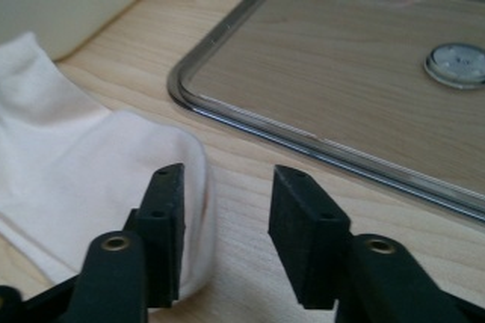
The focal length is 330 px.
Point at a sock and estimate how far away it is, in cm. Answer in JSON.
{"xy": [71, 166], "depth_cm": 16.5}
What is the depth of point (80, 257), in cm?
13.8
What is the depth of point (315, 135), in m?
0.170
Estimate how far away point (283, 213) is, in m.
0.094
